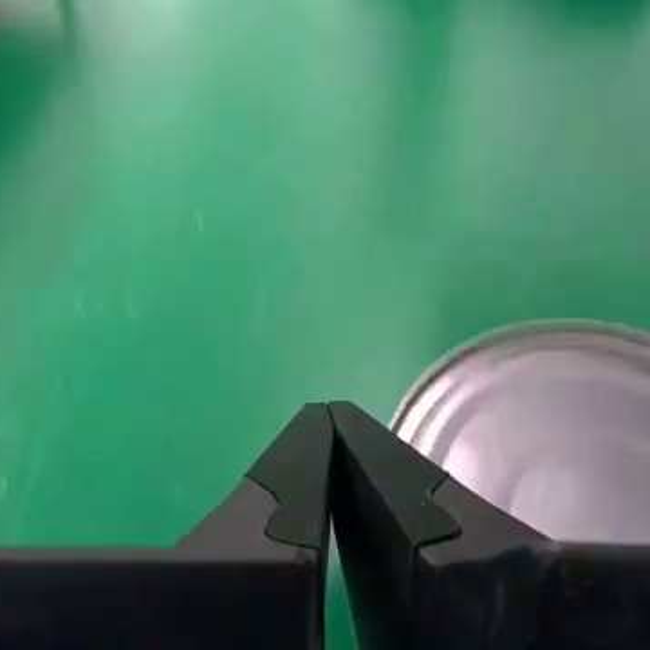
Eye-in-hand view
[request] Lateral shift needed to align the end effector with the lid at (603, 432)?
[reply] 58 mm to the right
[request] Is the lid at (603, 432) beyond where the jaws end up after a 26 mm advance along their pointing direction? Answer yes or no.
[reply] No
